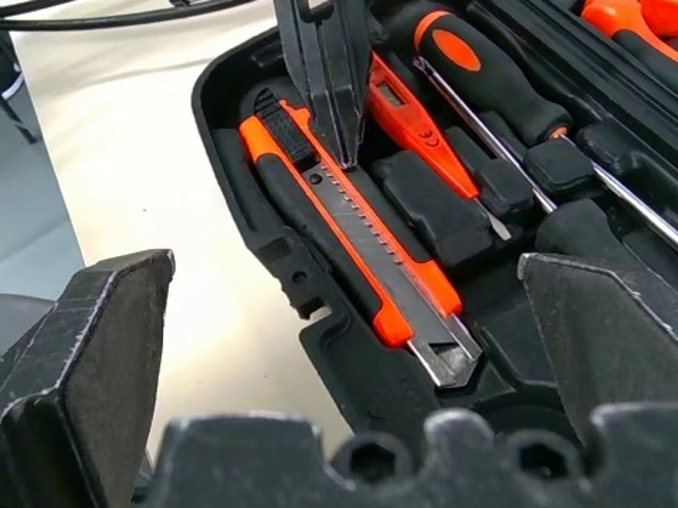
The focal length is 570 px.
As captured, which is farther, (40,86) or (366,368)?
(40,86)

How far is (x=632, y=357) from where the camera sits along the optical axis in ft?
0.240

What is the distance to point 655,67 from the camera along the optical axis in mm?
214

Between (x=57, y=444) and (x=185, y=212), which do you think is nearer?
(x=57, y=444)

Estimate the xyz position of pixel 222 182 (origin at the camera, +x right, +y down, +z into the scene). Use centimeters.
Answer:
(-4.4, -2.7, 21.3)

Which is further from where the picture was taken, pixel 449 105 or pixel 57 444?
pixel 449 105

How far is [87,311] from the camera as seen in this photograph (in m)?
0.067

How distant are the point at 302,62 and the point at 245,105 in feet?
0.181

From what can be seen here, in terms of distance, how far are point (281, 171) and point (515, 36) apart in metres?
0.114

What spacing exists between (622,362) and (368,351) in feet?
0.348

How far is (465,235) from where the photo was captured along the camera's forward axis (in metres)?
0.196

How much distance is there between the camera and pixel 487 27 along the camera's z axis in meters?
0.247

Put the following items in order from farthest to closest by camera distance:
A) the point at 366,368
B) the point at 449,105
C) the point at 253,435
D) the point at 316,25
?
the point at 449,105 > the point at 316,25 > the point at 366,368 > the point at 253,435

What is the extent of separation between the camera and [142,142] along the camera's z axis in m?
0.268

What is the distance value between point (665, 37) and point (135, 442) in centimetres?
25.7

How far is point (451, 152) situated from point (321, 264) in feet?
0.218

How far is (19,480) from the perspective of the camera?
0.184ft

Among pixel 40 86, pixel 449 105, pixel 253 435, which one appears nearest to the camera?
pixel 253 435

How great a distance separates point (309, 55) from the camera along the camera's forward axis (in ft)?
0.665

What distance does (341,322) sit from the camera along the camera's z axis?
0.180 metres

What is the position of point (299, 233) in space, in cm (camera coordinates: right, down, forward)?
(-1.5, -0.7, 21.0)

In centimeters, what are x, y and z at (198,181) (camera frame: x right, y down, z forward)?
(-6.3, -3.3, 25.1)

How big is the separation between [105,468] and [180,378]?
0.473 feet
